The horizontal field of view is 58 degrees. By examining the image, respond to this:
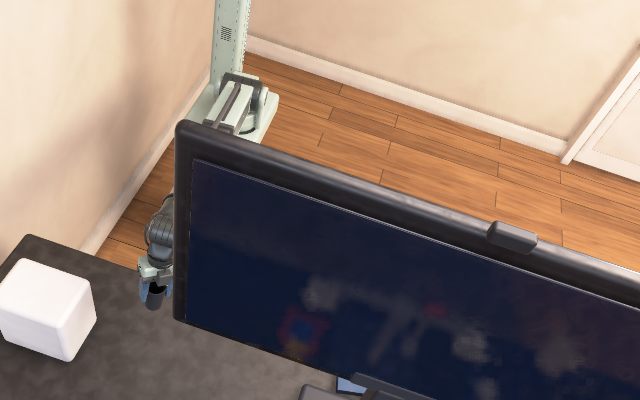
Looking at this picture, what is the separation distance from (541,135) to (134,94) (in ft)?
8.34

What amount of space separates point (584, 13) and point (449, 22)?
0.72m

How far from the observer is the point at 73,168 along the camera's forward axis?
2207mm

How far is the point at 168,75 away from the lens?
2.88 m

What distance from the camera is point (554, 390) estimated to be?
1.12 m

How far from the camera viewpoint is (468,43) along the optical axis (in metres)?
3.43

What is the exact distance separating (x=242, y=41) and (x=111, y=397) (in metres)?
1.25

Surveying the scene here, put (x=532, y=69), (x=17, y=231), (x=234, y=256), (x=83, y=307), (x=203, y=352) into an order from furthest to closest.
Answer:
(x=532, y=69) → (x=17, y=231) → (x=203, y=352) → (x=83, y=307) → (x=234, y=256)

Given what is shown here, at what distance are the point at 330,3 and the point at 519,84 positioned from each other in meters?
1.26

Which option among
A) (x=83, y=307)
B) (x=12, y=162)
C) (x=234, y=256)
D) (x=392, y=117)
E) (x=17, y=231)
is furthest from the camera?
(x=392, y=117)

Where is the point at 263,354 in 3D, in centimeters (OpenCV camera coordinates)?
(-16.7, 45.8, 170.4)

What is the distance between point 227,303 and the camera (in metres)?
1.21

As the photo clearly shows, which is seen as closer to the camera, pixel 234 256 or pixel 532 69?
pixel 234 256

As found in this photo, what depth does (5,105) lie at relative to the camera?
165.8 centimetres

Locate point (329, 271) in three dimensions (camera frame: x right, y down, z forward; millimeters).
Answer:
(17, 128, 1031)

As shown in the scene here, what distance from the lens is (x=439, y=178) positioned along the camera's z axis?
3416 mm

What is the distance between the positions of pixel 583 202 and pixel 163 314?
2.79 meters

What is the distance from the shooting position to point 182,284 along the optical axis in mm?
1218

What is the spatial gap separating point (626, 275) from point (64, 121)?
182.3cm

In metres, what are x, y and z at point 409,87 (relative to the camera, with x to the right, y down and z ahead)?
(0.585, -0.735, 3.757)

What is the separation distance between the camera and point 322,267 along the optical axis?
1027mm

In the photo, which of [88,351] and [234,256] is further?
[88,351]
